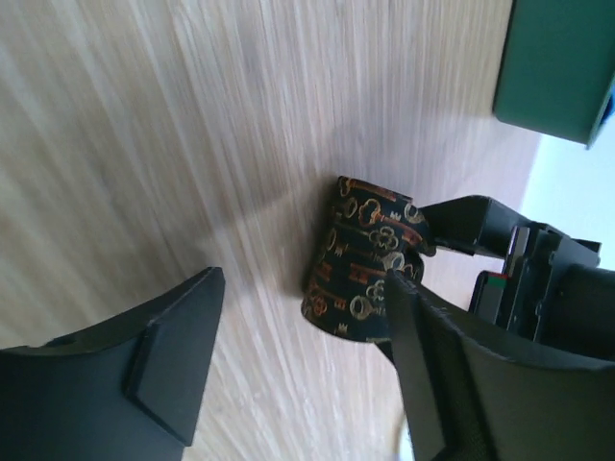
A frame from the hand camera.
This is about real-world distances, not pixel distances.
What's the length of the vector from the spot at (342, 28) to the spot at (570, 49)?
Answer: 224 millimeters
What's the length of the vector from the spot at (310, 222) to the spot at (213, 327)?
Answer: 82 millimeters
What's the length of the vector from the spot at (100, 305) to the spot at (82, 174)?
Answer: 44 millimeters
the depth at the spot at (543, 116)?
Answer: 319 millimeters
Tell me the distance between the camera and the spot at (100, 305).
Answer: 121 millimeters
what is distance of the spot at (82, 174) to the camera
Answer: 103 millimeters
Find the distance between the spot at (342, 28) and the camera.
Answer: 160 millimeters
